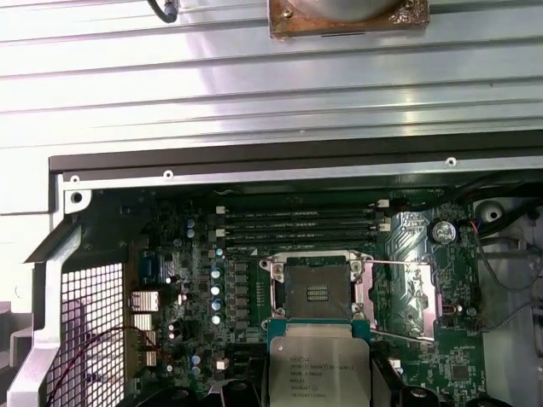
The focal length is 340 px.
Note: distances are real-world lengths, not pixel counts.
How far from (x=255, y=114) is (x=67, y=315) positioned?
0.773 feet

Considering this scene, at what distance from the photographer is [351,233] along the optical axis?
30.2 centimetres

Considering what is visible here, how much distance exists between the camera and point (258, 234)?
1.010 feet

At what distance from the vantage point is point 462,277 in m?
0.295

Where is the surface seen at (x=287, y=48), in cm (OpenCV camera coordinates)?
(1.6, -15.8, 34.3)

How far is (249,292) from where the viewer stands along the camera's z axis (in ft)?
1.002

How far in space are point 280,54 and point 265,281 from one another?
8.93 inches

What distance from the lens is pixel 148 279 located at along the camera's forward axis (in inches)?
12.14

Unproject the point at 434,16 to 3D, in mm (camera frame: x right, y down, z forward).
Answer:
(162, -186, 335)

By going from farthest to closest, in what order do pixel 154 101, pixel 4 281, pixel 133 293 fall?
pixel 154 101 > pixel 133 293 > pixel 4 281

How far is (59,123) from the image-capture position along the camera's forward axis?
0.356 meters

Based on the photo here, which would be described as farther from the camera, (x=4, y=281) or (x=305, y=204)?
(x=305, y=204)

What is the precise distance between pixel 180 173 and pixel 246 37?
23.8 centimetres

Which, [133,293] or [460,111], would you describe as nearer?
[133,293]

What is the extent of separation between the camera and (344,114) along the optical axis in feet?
1.098

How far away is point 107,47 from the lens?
0.358m

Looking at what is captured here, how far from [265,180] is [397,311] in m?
0.203

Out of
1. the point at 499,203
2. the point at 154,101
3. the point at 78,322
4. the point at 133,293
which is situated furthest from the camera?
the point at 154,101

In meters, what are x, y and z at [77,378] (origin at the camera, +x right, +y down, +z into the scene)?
(-0.126, 0.113, 0.214)

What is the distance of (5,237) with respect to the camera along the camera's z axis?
175mm

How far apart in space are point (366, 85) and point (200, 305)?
0.871ft

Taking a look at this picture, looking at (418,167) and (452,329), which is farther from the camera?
(452,329)

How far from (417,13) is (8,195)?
36.6cm
